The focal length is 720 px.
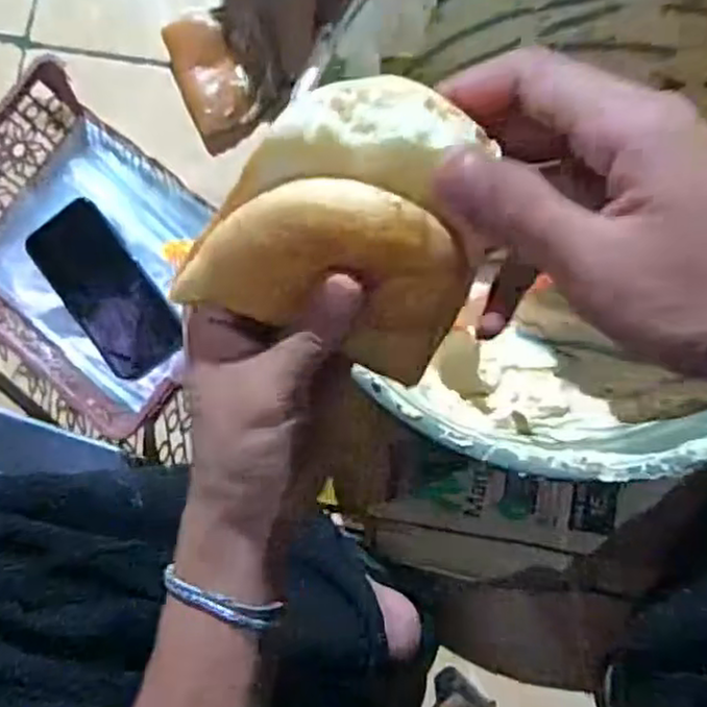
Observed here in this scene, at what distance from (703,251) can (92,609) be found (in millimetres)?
316

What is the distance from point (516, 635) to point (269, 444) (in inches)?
17.90

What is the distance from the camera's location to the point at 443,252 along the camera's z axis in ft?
0.820

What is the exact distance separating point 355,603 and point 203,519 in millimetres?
262

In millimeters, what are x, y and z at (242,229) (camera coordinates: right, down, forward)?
(-38, -42, 245)

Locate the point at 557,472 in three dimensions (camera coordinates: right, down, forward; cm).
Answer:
(13.1, 7.8, 47.3)

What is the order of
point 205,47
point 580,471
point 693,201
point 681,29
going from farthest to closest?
1. point 205,47
2. point 681,29
3. point 580,471
4. point 693,201

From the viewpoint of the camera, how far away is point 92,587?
0.358 meters

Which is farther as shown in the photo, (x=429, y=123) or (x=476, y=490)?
(x=476, y=490)

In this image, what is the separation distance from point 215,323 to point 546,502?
444 millimetres

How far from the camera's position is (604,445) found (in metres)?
0.490

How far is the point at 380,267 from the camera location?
252 millimetres

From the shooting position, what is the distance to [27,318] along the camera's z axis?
26.70 inches

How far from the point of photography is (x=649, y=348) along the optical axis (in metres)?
0.232

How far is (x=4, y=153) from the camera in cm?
66.8

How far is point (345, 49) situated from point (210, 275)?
1.072 ft

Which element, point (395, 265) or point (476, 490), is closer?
point (395, 265)

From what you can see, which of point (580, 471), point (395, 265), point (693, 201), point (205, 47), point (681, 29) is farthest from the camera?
point (205, 47)

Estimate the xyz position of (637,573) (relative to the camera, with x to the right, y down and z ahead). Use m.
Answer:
(0.231, 0.181, 0.600)

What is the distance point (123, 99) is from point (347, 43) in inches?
10.61

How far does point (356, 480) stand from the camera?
25.53 inches

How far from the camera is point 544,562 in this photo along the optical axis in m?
0.645
